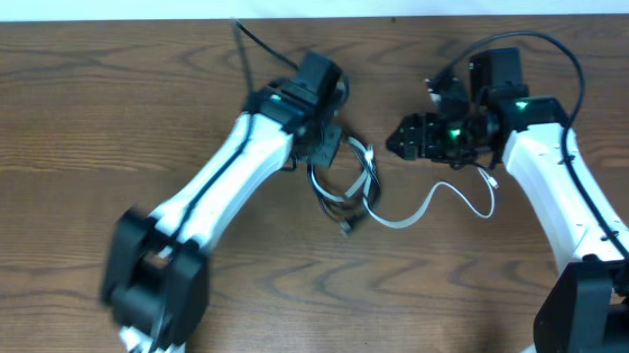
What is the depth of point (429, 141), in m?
0.725
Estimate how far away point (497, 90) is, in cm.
62.7
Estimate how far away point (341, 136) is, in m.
0.748
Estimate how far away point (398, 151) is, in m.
0.773
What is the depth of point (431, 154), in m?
0.725
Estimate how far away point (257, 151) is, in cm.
54.3
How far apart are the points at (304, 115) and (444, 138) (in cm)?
24.2
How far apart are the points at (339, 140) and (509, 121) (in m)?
0.252
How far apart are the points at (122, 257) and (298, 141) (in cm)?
24.0
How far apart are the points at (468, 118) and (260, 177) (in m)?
0.313
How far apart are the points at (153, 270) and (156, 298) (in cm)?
3.2
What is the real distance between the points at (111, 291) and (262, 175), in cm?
19.9
